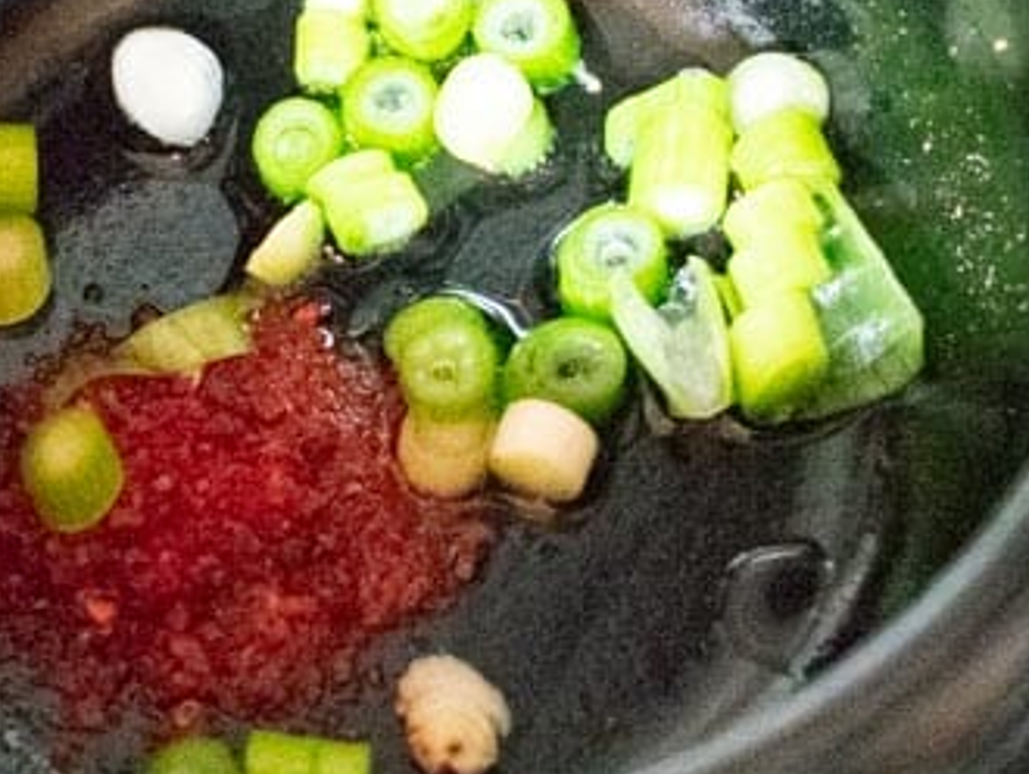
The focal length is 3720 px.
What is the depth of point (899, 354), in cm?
31.4
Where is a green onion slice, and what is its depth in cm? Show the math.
Position in the image: (681, 341)
Opposite edges: (625, 276), (712, 413)
Size in pixels = √((712 − 625)² + (413 − 276)²) = 162 px
Physical size ≈ 1.4 cm
Depth = focal length × physical size / size in pixels = 3720 × 1.4 / 162 = 32.1 cm
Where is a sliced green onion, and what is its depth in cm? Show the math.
Position in the image: (862, 316)
Opposite edges: (834, 188), (871, 401)
Size in pixels = √((871 − 834)² + (401 − 188)²) = 216 px
Physical size ≈ 1.8 cm
Depth = focal length × physical size / size in pixels = 3720 × 1.8 / 216 = 31.0 cm
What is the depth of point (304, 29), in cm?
34.0
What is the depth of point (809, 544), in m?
0.311
